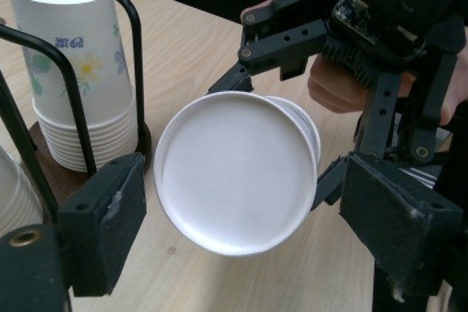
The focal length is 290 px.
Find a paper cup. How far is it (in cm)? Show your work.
Position in the image: (236, 162)
Edge pixels: (154, 157), (315, 189)
Size in the image = √((315 - 154)² + (189 - 157)²) = 164 px
True size ≈ 5.4 cm
Distance from the camera = focal length × true size / size in the image = 290 × 5.4 / 164 = 9.5 cm
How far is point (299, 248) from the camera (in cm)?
23.6
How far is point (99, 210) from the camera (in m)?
0.066
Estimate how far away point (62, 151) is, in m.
0.218
